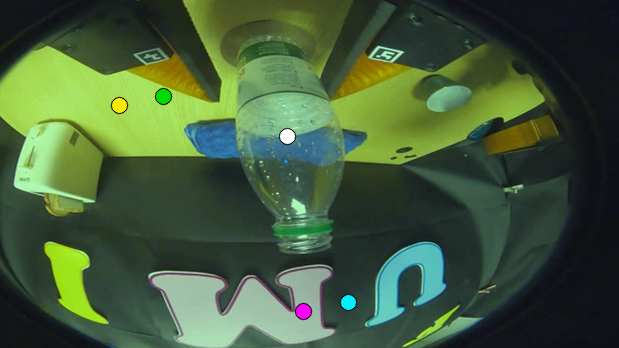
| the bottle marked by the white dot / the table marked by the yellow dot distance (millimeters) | 304 |
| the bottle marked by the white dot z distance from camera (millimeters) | 112 |
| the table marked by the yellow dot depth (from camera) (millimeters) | 205 |
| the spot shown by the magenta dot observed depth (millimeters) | 403 |
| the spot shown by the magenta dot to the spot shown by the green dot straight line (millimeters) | 566 |
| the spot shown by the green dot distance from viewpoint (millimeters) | 224 |
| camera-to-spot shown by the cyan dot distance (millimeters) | 461 |
